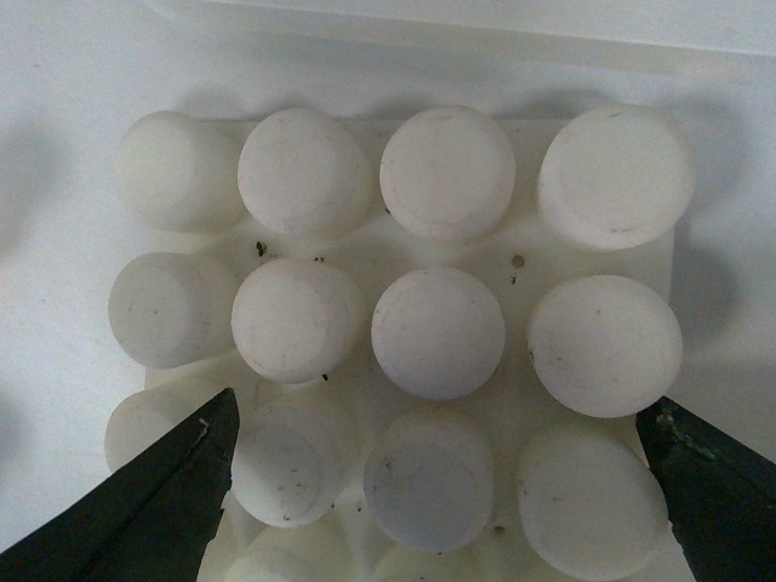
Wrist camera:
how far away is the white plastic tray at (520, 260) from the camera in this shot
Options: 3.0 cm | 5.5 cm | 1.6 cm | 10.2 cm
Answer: 10.2 cm
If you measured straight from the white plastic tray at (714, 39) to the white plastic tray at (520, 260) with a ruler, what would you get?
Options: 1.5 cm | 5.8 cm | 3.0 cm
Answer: 5.8 cm
